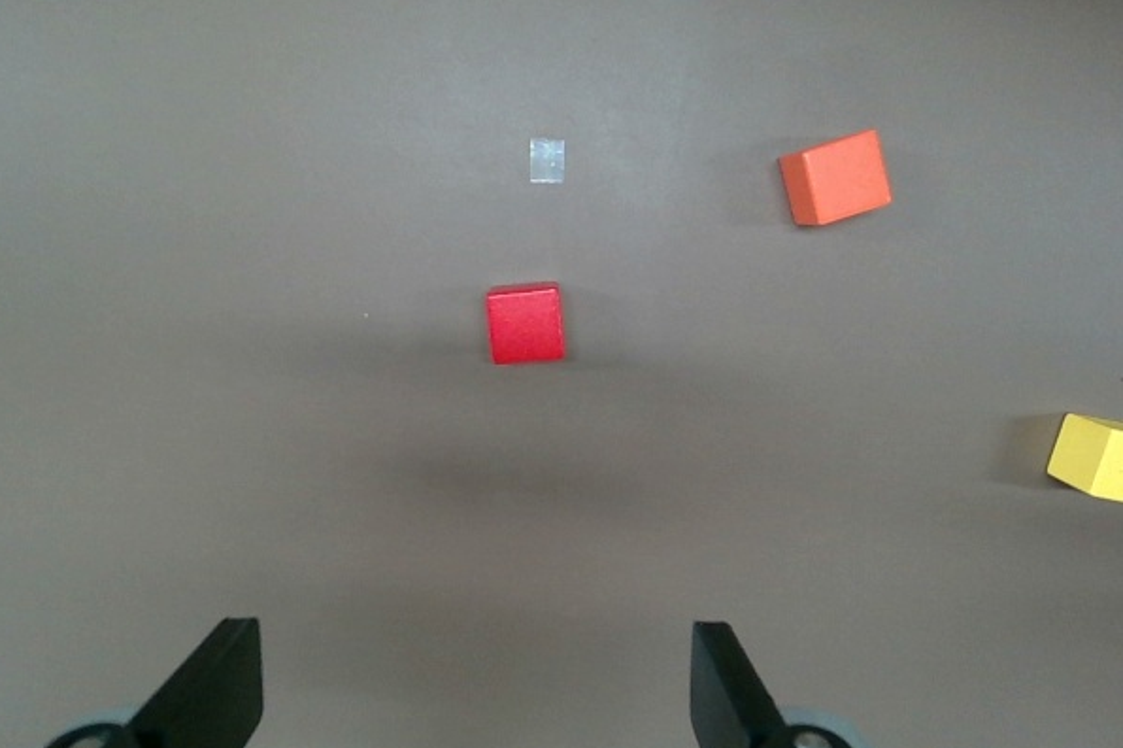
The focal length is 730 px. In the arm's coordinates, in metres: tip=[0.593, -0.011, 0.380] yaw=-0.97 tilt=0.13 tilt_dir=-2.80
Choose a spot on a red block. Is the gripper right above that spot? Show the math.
Red block: at (525, 310)
Spot straight below the gripper: (526, 346)
Error right in the picture ≈ 0.000 m
Error up in the picture ≈ 0.024 m
Picture right, in the arm's axes = (cos(yaw), sin(yaw)) = (cos(-0.97), sin(-0.97)) = (0.565, -0.825)
Picture up, in the arm's axes = (-sin(yaw), cos(yaw)) = (0.825, 0.565)
Move = error right * picture right + error up * picture up = 0.000 * (0.565, -0.825) + 0.024 * (0.825, 0.565) = (0.020, 0.014) m
New position = tip + move = (0.593, -0.011) + (0.020, 0.014) = (0.613, 0.003) m
Distance to move = sqrt(0.020^2 + 0.014^2) = 0.024 m
Lined up (within 0.02 m)? 0.024 >= 0.02, so no
